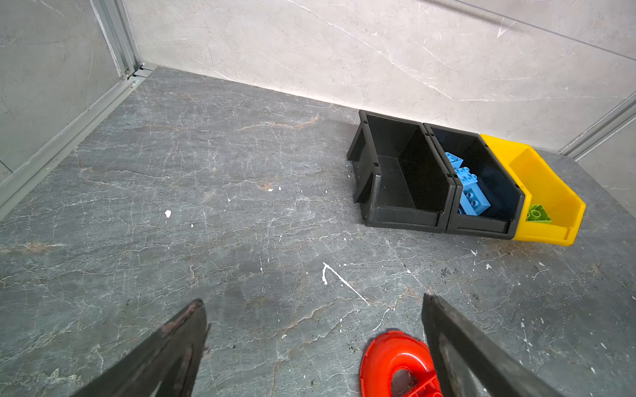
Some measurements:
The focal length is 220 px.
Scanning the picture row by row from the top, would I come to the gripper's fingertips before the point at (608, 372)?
yes
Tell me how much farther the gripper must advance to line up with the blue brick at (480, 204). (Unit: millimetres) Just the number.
252
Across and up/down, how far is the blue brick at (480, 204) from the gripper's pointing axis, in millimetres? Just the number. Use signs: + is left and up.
-272, -99
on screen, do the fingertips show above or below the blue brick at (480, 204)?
below
